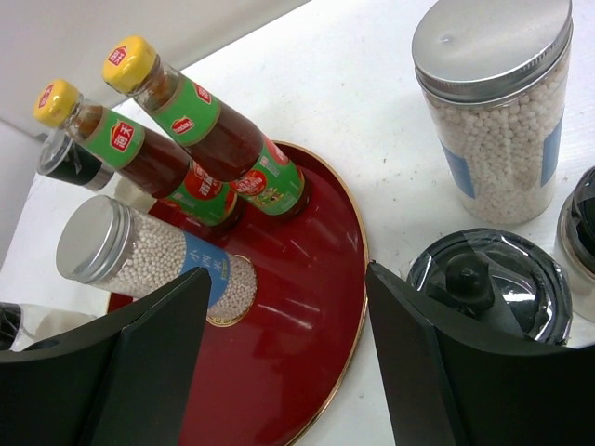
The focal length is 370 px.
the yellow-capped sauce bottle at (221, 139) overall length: 7 inches
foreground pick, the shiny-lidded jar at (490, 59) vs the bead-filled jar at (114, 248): The shiny-lidded jar
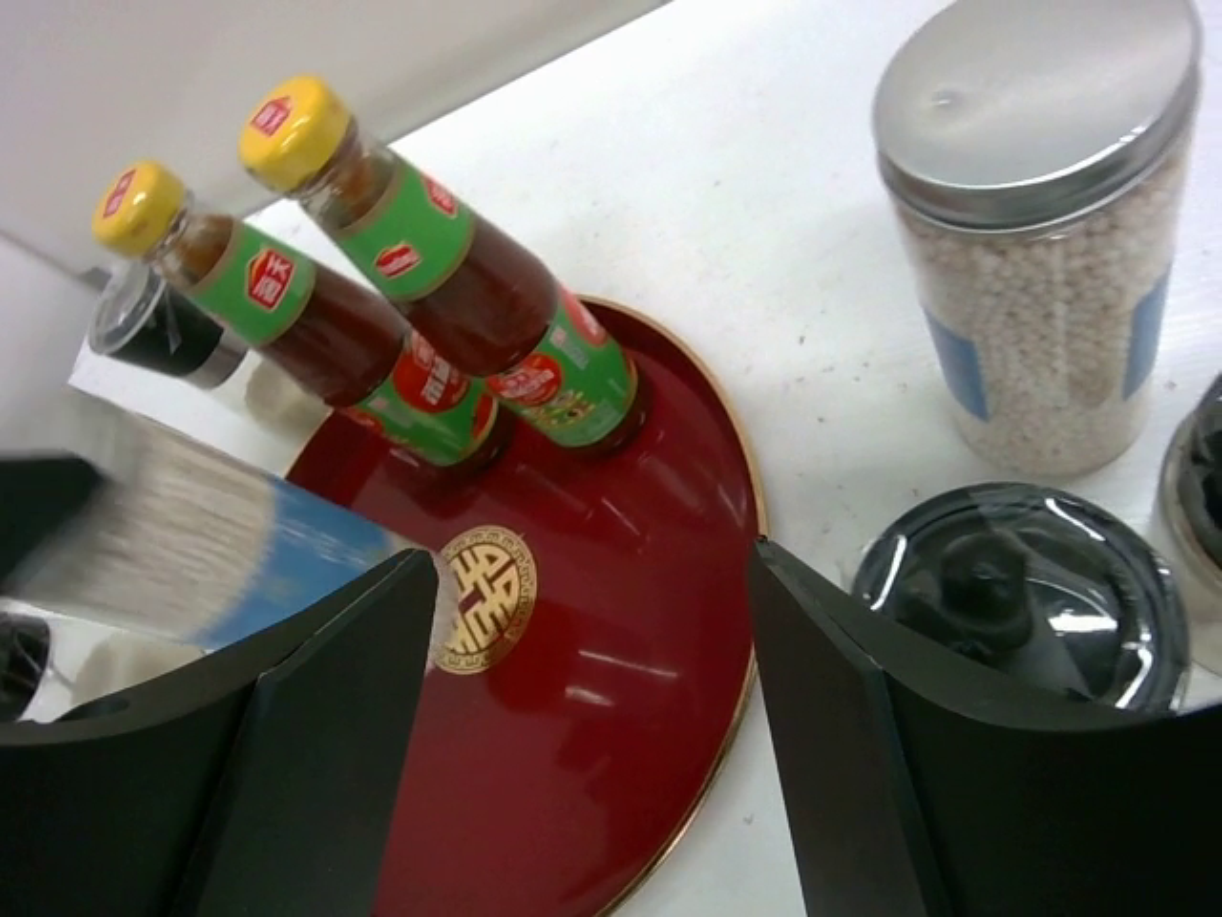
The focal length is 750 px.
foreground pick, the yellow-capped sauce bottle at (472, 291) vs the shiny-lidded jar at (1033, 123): The shiny-lidded jar
